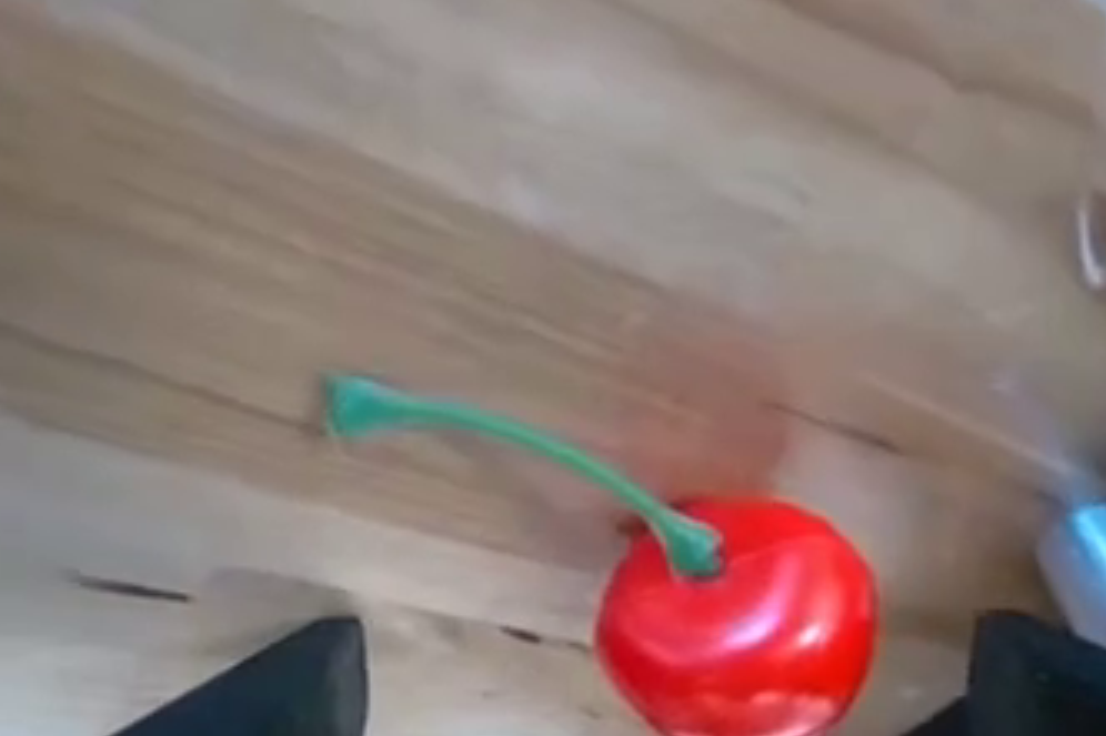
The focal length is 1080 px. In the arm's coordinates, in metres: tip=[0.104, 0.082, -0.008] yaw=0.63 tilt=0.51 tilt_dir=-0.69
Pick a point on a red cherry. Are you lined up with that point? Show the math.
Red cherry: pixel (734, 651)
Where the gripper would land: (679, 655)
Offset right in the picture ~ 0.004 m
Offset up in the picture ~ 0.007 m
Picture right, in the arm's axes = (cos(yaw), sin(yaw)) = (cos(0.63), sin(0.63)) = (0.808, 0.589)
Picture up, in the arm's axes = (-sin(yaw), cos(yaw)) = (-0.589, 0.808)
Move = offset right * picture right + offset up * picture up = 0.004 * (0.808, 0.589) + 0.007 * (-0.589, 0.808) = (-0.001, 0.008) m
Target = tip + move = (0.104, 0.082) + (-0.001, 0.008) = (0.103, 0.090) m
Distance to move = sqrt((-0.001)**2 + 0.008**2) = 0.008 m
Lined up (within 0.02 m)? 0.008 < 0.02, so yes
